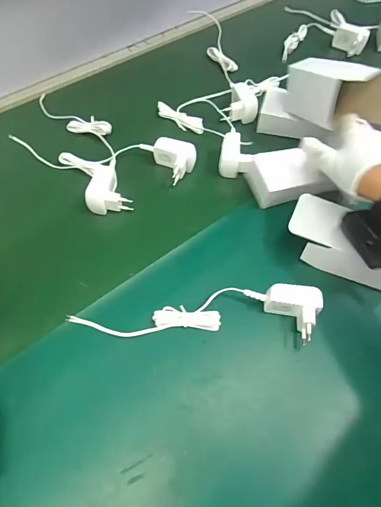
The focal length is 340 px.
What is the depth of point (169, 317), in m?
0.36
